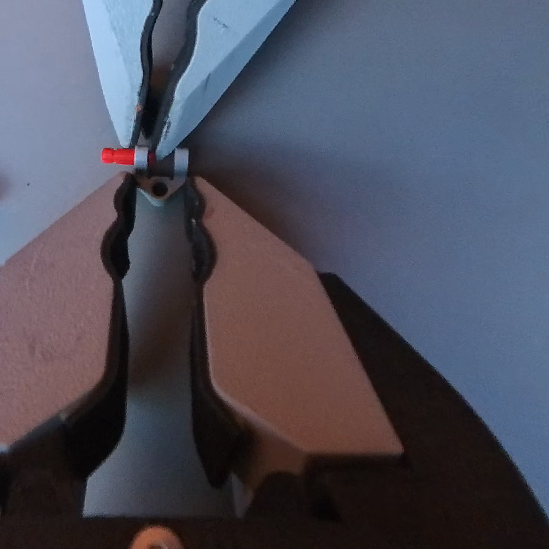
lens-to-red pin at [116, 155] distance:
13.3 centimeters
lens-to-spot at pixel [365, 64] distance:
17.2 centimeters
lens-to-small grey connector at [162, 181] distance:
14.3 centimeters
